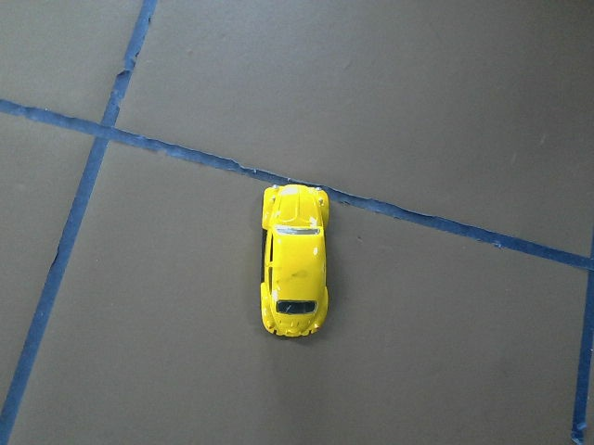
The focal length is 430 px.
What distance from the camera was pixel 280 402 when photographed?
301 millimetres

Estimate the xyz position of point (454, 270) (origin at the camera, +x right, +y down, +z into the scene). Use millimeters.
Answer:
(120, 35, 331)

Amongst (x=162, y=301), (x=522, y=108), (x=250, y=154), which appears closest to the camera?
(x=162, y=301)

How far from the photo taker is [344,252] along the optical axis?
12.77 inches

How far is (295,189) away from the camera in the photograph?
0.998 feet

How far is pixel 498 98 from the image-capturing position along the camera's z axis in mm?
361

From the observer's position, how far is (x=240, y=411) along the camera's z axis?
0.976ft

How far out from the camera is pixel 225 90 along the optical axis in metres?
0.34

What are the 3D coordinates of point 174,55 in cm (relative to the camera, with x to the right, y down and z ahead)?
(-9.5, -13.2, 33.5)

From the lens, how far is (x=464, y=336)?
323 millimetres

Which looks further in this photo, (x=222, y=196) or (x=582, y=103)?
(x=582, y=103)

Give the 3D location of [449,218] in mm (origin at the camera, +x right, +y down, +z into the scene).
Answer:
(119, -5, 338)

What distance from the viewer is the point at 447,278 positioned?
329 millimetres

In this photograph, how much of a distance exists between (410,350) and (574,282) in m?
0.15

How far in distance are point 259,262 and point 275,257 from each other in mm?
37

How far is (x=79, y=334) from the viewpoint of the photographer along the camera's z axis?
0.965ft

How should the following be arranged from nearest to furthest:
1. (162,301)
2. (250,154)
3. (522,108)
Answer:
(162,301) < (250,154) < (522,108)

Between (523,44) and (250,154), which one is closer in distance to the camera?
(250,154)

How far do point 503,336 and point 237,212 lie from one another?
22.2 centimetres

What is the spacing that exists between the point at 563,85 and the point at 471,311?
0.21 m

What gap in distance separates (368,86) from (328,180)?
0.283 feet

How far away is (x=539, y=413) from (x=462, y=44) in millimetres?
301
